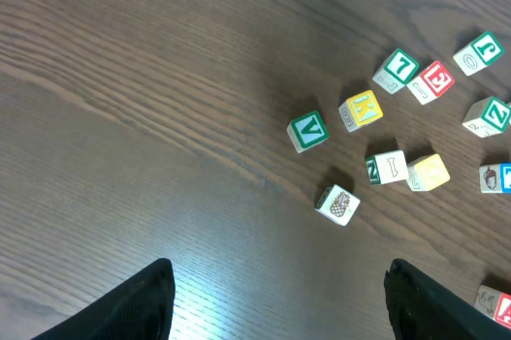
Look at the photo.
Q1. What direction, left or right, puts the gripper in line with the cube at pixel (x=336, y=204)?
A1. right

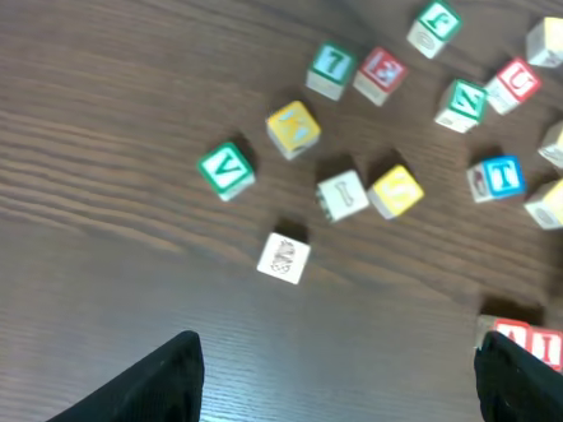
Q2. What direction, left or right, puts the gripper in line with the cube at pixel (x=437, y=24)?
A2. right

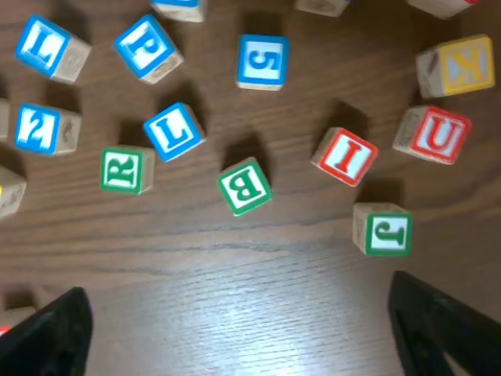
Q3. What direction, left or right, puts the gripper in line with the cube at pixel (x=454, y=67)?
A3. right

